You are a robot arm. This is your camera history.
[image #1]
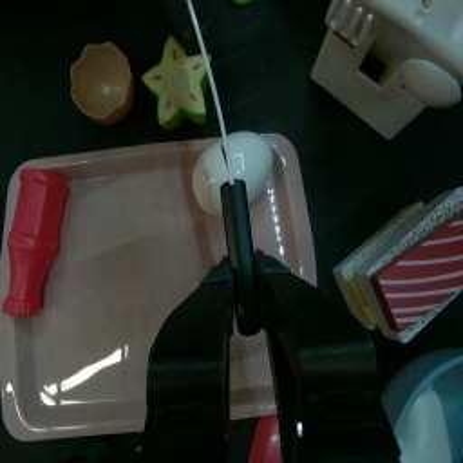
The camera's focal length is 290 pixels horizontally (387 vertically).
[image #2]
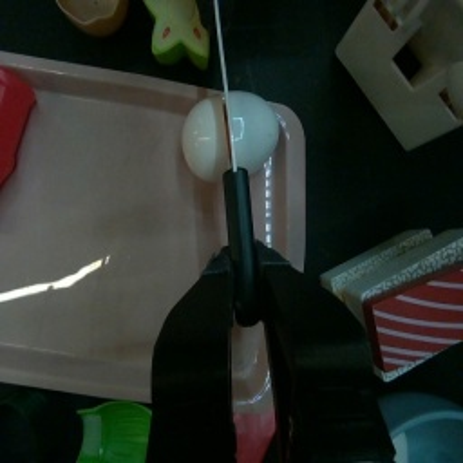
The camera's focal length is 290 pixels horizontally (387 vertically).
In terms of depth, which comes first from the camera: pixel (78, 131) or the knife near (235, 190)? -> The nearer one is the knife near (235, 190).
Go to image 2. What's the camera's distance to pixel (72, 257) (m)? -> The camera is 0.173 metres from pixel (72, 257).
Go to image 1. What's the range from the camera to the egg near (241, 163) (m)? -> Estimated at 0.179 metres.
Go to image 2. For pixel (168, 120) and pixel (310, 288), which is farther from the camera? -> pixel (168, 120)
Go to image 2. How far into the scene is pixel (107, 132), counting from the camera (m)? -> That's 0.179 metres.
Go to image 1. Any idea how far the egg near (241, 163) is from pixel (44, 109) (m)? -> Close to 0.165 metres.
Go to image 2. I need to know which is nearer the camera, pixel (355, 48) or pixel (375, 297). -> I'd say pixel (375, 297).
